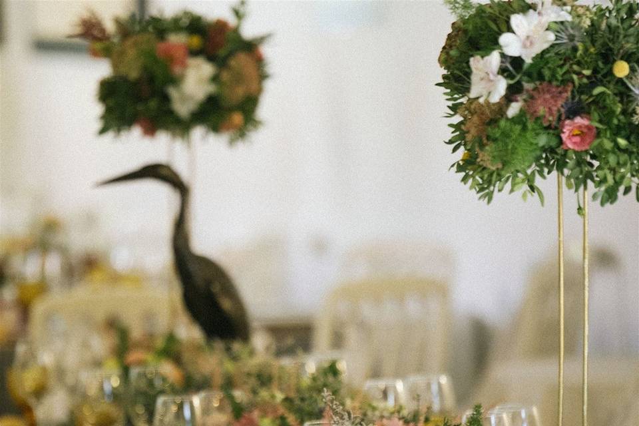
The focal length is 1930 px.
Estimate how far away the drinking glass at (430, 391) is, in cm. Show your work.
Endpoints: (405, 392), (453, 392)
Physical size ≈ 9.1 cm
Size in the image = 453 − 405 = 48 px
Depth = focal length × physical size / size in the image = 1930 × 9.1 / 48 = 365.9 cm
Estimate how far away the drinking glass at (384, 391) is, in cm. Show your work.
Endpoints: (365, 392), (405, 392)
Physical size ≈ 7.6 cm
Size in the image = 405 − 365 = 40 px
Depth = focal length × physical size / size in the image = 1930 × 7.6 / 40 = 366.7 cm
